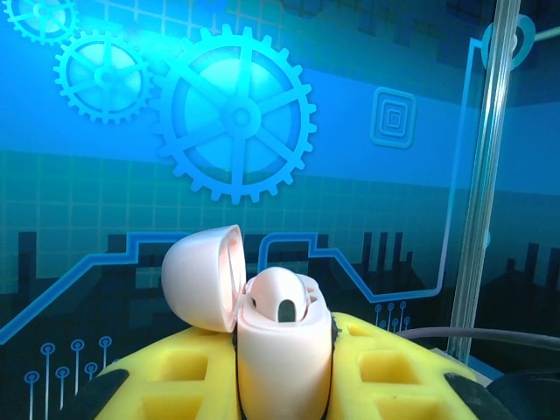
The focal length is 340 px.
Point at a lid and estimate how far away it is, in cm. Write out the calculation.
Location: (203, 267)
Opposite edges: (203, 231), (203, 328)
Span in the image = 328 - 231 = 97 px
Real span ≈ 2.2 cm
Depth = focal length · real span / span in the image = 340 · 2.2 / 97 = 7.7 cm
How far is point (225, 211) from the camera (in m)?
0.578
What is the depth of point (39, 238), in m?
0.467
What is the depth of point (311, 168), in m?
0.639
